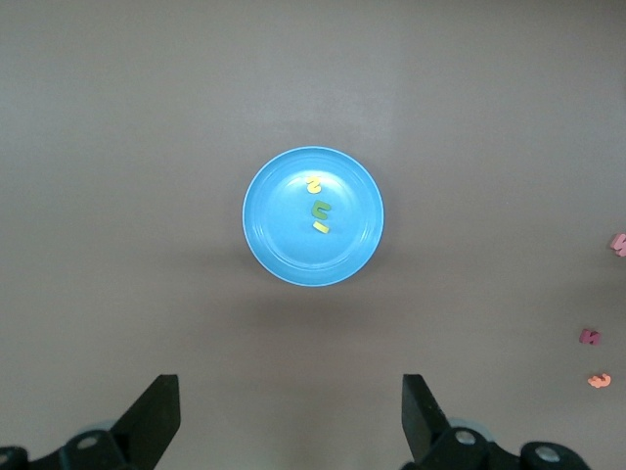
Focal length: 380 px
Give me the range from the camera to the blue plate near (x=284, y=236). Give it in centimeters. Approximately 55.0 centimeters
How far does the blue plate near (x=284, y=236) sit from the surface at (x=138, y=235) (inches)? Approximately 8.5 inches
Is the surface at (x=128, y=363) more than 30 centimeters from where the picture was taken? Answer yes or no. Yes
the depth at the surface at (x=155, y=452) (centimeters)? Approximately 12.8 centimeters
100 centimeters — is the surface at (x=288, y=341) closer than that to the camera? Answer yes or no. Yes
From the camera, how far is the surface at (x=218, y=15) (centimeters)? Approximately 50.8 centimeters
